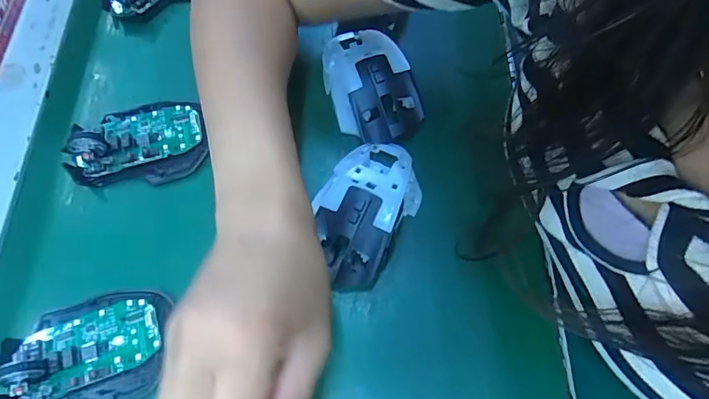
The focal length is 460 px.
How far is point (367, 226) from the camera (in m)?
0.31
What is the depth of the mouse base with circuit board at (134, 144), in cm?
36.8
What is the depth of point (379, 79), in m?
0.35
